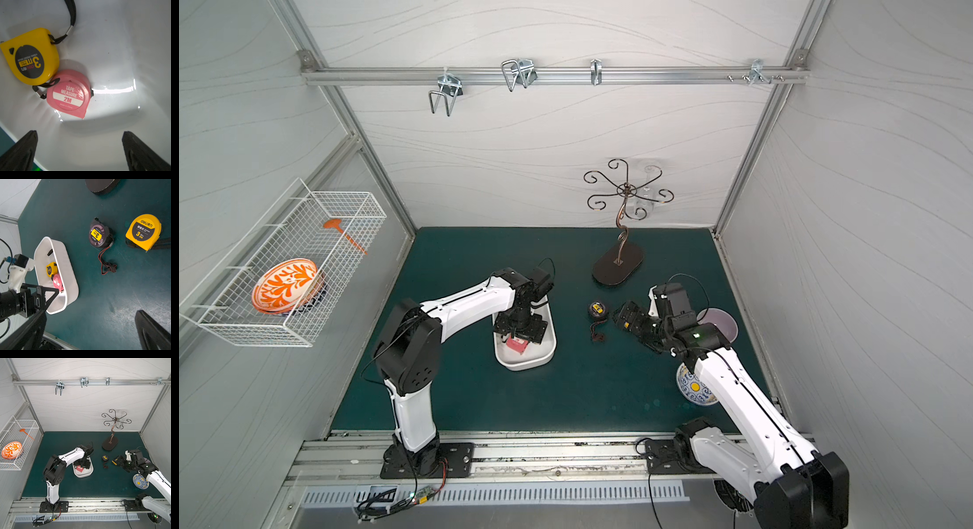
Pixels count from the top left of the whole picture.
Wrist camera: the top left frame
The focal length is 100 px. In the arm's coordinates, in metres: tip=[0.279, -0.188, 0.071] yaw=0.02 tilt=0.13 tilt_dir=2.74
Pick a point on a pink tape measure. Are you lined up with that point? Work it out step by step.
Pink tape measure: pixel (68, 95)
Spot straight below the gripper: (83, 109)
Offset right in the picture ~ -0.021 m
Offset up in the picture ~ 0.021 m
Picture right, in the arm's axes = (cos(yaw), sin(yaw)) = (cos(0.02), sin(0.02)) = (1.000, 0.020)
Picture up, in the arm's axes = (-sin(yaw), cos(yaw)) = (-0.020, 1.000)
Move = offset right * picture right + offset up * picture up = -0.021 * (1.000, 0.020) + 0.021 * (-0.020, 1.000) = (-0.021, 0.021) m
Goal = tip + move = (0.279, -0.188) + (-0.021, 0.021) = (0.258, -0.167) m
Distance to move = sqrt((-0.021)**2 + 0.021**2) = 0.030 m
Lined up (within 0.02 m)? 0.030 >= 0.02, so no
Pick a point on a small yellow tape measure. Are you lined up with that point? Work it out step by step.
Small yellow tape measure: pixel (30, 59)
Spot straight below the gripper: (83, 109)
Offset right in the picture ~ -0.060 m
Offset up in the picture ~ 0.065 m
Picture right, in the arm's axes = (cos(yaw), sin(yaw)) = (cos(0.02), sin(0.02)) = (1.000, 0.020)
Picture up, in the arm's axes = (-sin(yaw), cos(yaw)) = (-0.020, 1.000)
Move = offset right * picture right + offset up * picture up = -0.060 * (1.000, 0.020) + 0.065 * (-0.020, 1.000) = (-0.061, 0.064) m
Goal = tip + move = (0.279, -0.188) + (-0.061, 0.064) = (0.218, -0.124) m
Distance to move = sqrt((-0.061)**2 + 0.064**2) = 0.088 m
Lined up (within 0.02 m)? 0.088 >= 0.02, so no
